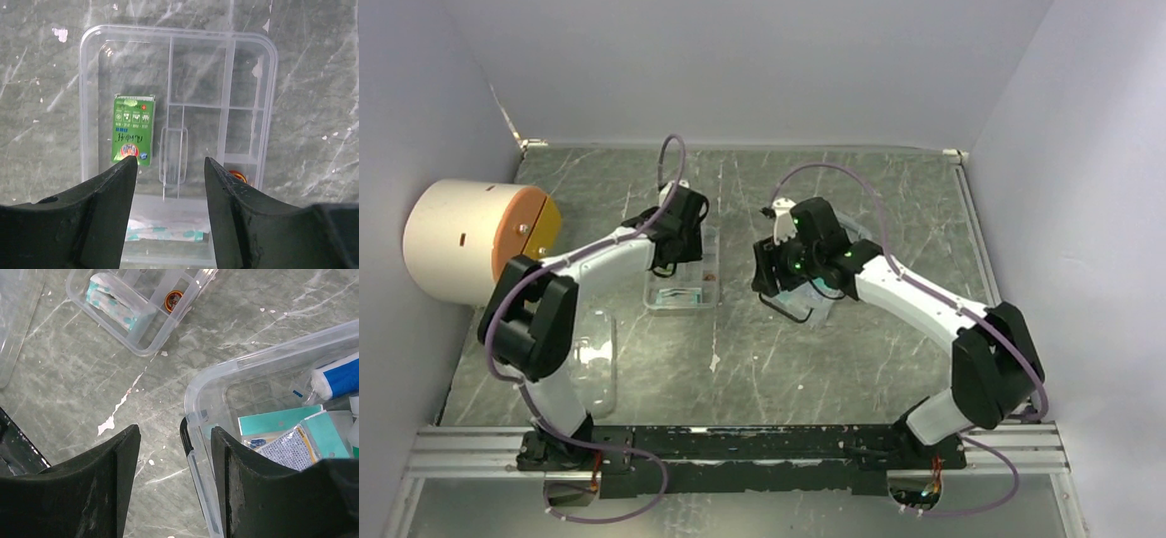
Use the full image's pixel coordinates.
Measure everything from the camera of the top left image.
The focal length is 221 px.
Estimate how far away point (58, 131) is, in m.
0.206
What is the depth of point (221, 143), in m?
0.208
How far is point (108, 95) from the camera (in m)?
0.200
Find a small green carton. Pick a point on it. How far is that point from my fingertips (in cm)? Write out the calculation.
Where the fingertips would meet: at (180, 163), depth ≈ 14.9 cm
Small green carton: at (134, 130), depth ≈ 18.1 cm
Ahead = object depth - fingertip depth = 18.1 - 14.9 = 3.2 cm
Right of the fingertips ≈ -3.8 cm
Down from the fingertips ≈ -2.3 cm
Straight-line distance = √(ahead² + right² + down²) = √(3.2² + (-3.8)² + (-2.3)²) = 5.5 cm
